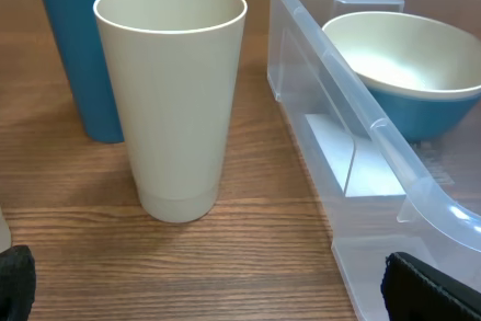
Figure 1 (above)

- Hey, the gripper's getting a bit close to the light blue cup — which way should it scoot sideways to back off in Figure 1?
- Left
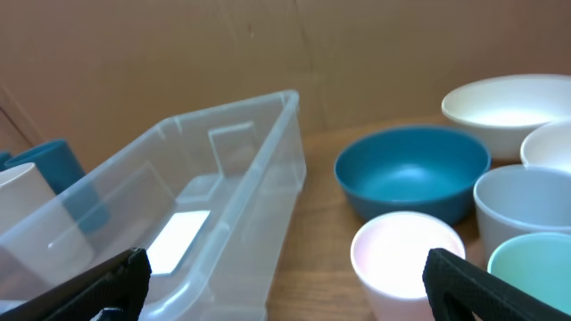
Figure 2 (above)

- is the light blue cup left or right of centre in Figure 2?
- Right
